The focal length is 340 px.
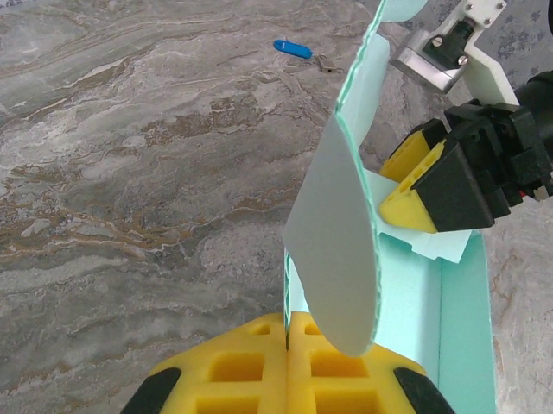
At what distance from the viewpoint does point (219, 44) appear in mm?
378

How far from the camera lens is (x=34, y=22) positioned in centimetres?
31.5

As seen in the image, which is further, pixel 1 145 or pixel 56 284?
pixel 1 145

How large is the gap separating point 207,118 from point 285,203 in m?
0.108

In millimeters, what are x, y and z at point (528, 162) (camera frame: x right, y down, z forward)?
(141, -26, 191)

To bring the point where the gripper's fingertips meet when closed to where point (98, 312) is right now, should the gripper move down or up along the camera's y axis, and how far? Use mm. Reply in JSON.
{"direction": "down", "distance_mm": 24}

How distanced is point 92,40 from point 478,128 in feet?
1.124

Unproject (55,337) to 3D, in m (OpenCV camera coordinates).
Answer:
(-0.117, 0.068, 0.175)

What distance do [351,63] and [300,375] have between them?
44.0cm

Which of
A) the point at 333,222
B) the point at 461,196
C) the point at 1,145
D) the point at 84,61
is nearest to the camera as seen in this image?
the point at 333,222

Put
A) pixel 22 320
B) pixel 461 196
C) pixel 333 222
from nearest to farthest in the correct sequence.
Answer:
pixel 333 222
pixel 22 320
pixel 461 196

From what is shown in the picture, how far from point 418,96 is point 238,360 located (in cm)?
44.3

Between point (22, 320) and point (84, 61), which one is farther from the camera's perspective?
point (84, 61)

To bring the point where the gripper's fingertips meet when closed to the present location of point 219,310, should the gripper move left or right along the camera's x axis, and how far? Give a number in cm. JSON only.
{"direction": "left", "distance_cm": 3.9}

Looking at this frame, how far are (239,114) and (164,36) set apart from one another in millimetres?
134

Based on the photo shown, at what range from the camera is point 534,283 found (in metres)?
0.293

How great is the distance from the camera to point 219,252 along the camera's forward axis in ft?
0.753

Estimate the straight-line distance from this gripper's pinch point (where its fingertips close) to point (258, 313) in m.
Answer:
0.124

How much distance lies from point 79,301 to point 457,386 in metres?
0.226

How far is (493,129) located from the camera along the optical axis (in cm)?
19.6

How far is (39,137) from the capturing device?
0.796 feet

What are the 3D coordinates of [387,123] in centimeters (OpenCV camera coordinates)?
(11.9, -9.3, 37.7)

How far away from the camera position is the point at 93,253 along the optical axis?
20.6cm

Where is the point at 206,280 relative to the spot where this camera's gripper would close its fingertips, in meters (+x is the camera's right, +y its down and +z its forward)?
(-0.048, 0.012, 0.123)

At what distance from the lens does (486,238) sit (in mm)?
310

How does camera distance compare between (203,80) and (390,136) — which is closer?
(203,80)

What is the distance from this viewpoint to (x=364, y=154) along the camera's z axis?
334mm
